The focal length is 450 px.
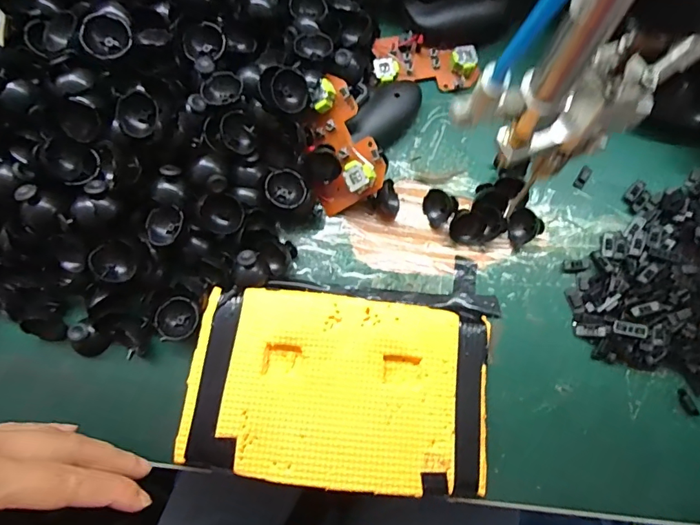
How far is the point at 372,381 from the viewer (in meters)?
0.297

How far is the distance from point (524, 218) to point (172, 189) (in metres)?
0.248

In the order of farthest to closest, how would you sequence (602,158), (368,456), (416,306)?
(602,158)
(416,306)
(368,456)

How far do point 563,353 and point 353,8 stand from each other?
0.304 meters

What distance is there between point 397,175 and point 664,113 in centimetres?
22.5

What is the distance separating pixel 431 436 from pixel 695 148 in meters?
0.311

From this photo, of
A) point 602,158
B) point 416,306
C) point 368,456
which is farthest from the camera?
point 602,158

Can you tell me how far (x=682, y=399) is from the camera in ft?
0.999

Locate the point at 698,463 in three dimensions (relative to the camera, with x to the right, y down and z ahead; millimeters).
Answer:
(235, 135, 298)

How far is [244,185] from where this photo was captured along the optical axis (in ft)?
1.060

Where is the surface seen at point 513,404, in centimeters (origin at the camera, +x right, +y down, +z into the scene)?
(11.2, 9.7, 30.7)

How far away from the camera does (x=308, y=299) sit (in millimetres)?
312

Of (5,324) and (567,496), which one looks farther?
(5,324)

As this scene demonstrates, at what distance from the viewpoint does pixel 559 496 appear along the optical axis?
29.0cm

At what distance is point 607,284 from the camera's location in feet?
1.052

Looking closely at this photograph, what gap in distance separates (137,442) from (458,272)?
0.850 feet

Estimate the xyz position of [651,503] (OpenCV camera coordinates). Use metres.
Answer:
(0.197, 0.157, 0.288)

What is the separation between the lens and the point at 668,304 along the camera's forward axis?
30.8 centimetres

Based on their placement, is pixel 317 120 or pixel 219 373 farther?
pixel 317 120

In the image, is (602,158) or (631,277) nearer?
(631,277)

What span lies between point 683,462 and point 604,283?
12.9 centimetres

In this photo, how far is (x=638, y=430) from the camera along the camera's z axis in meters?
0.302

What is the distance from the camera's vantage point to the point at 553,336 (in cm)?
31.9
